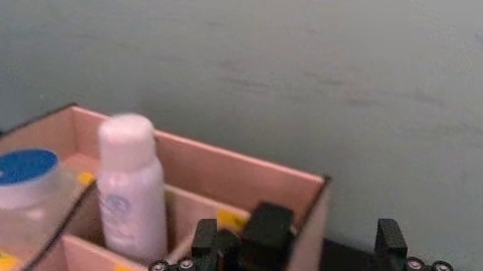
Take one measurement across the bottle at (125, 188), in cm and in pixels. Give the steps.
Real size ≈ 4.2 cm
Endpoints: (99, 190), (164, 186)
Size in the image = √((164 − 99)² + (190 − 186)²) = 65 px
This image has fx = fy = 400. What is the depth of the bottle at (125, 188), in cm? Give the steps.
Depth = focal length × real size / size in the image = 400 × 4.2 / 65 = 25.8 cm
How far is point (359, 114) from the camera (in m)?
0.39
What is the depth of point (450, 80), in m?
0.35
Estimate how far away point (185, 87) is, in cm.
45.5
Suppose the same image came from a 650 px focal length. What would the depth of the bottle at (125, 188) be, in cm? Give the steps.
Depth = focal length × real size / size in the image = 650 × 4.2 / 65 = 42.0 cm
